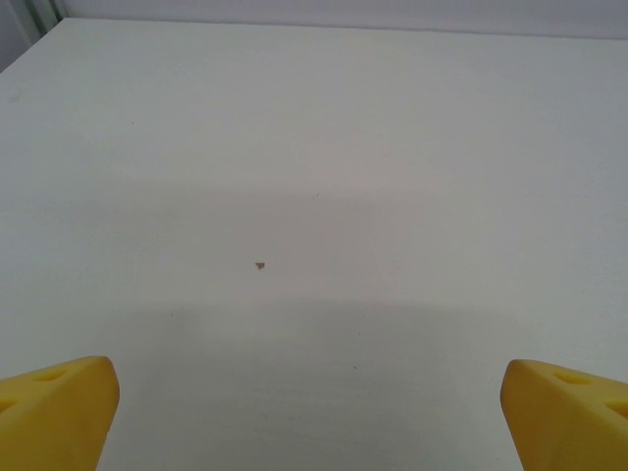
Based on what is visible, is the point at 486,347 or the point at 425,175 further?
the point at 425,175

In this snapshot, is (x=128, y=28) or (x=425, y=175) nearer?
(x=425, y=175)

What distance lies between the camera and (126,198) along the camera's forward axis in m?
0.23

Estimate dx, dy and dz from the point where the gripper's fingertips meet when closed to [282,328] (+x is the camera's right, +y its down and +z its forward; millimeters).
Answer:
(-15, 8, 83)

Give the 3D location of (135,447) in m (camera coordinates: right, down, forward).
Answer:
(-0.066, 0.080, 0.143)

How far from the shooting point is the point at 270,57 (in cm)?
34.9

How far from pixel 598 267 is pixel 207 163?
0.23 m

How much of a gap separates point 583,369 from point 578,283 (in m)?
0.05

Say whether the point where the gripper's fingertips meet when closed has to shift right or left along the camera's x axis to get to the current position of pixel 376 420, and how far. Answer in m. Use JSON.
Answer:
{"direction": "right", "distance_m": 0.024}

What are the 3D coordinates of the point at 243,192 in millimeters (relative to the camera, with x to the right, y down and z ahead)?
(-40, -26, 233)

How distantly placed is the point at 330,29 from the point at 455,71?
5.45 inches

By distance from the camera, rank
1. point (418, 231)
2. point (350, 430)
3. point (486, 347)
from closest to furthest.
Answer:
point (350, 430) < point (486, 347) < point (418, 231)

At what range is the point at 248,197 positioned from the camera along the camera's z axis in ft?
0.76

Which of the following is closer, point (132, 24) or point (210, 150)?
point (210, 150)

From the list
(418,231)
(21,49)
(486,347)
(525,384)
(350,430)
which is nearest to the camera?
(525,384)

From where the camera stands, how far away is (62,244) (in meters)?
0.20

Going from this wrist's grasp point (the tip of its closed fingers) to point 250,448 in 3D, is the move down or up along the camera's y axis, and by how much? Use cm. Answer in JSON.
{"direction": "down", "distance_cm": 4.6}

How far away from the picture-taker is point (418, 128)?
281 millimetres

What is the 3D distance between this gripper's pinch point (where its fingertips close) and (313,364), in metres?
0.07

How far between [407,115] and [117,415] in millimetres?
262

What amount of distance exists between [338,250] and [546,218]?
12.6 cm

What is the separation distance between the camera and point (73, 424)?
7.7 centimetres

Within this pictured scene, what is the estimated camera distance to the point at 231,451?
14.3 centimetres

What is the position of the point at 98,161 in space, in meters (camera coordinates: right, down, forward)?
(-0.138, -0.048, 0.250)

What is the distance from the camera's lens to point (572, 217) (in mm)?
225

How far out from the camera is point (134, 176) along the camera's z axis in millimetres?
241

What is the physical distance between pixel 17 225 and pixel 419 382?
8.90 inches
